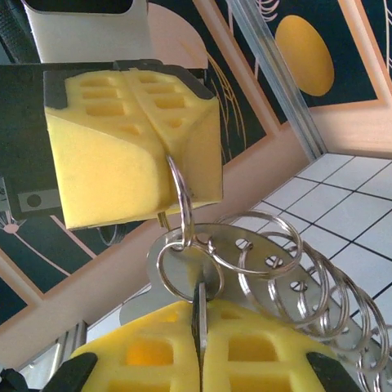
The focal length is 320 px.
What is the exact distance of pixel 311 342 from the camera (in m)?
0.066

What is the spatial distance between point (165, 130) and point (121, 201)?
0.069 ft

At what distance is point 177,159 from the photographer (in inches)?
3.04

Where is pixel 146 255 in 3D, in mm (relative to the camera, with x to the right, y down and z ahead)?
(-120, 146, 780)

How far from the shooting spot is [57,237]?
0.724m

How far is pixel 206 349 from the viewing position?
6.4 centimetres

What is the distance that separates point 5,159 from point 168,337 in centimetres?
10.6

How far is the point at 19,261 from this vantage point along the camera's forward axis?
0.713 meters

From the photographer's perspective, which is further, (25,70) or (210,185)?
(25,70)

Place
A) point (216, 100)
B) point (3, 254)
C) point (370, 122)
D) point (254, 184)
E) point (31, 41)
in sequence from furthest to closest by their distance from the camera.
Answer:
point (254, 184)
point (3, 254)
point (370, 122)
point (31, 41)
point (216, 100)

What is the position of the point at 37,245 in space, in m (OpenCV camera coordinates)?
(-0.355, 0.111, 0.717)

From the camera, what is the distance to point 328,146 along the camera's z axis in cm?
80.6

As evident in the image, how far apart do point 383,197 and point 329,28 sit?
314 mm

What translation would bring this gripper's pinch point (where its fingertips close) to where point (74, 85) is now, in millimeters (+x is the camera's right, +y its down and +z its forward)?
(-41, -72, 13)

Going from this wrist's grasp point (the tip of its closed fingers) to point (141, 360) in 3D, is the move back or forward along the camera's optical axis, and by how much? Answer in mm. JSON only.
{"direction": "back", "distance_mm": 23}

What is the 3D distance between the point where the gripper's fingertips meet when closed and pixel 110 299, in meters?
0.747

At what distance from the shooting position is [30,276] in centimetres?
72.4

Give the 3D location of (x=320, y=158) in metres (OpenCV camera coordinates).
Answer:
(0.301, -0.090, 0.781)

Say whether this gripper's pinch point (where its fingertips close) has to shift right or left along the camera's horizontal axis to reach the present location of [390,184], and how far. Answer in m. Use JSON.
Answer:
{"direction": "right", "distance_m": 0.328}

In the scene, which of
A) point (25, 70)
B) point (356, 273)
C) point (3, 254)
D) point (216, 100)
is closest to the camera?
point (216, 100)

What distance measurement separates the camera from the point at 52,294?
74.3cm

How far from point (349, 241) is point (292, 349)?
0.476 metres

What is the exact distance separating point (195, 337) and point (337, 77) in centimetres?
68.2

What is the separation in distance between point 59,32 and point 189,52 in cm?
64.4

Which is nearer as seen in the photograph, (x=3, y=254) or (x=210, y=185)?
(x=210, y=185)

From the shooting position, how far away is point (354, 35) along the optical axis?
21.21 inches

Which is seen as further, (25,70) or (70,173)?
(25,70)
